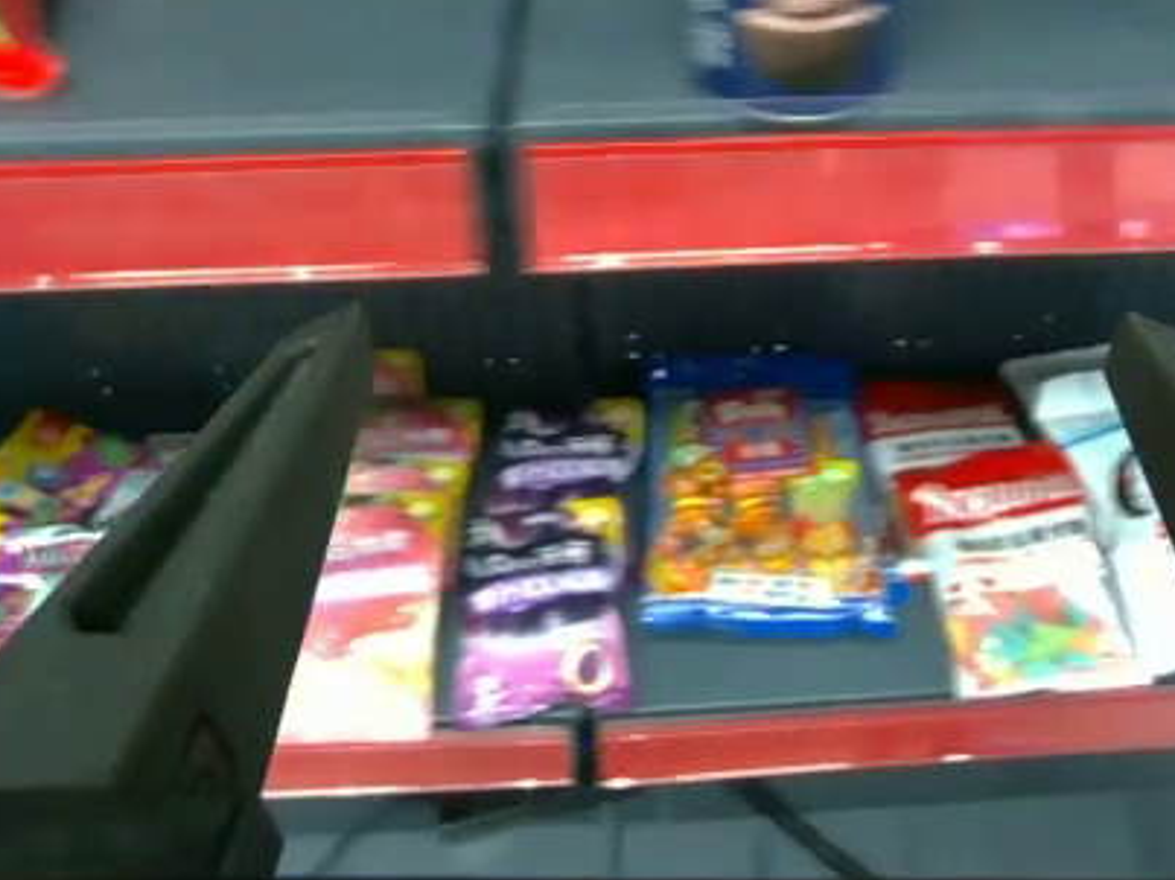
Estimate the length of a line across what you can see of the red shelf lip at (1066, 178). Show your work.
Actual span: about 4.0 cm
Edges: (1065, 130), (1070, 253)
Span in the image = sqrt((1070 - 1065)^2 + (253 - 130)^2) = 123 px
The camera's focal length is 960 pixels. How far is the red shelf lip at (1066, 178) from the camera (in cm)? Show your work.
Distance = focal length * actual span / span in the image = 960 * 4.0 / 123 = 31.2 cm
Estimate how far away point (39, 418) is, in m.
0.743
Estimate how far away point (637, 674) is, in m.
0.605
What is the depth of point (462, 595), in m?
0.641
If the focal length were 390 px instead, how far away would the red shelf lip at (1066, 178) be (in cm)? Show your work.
Distance = focal length * actual span / span in the image = 390 * 4.0 / 123 = 12.7 cm
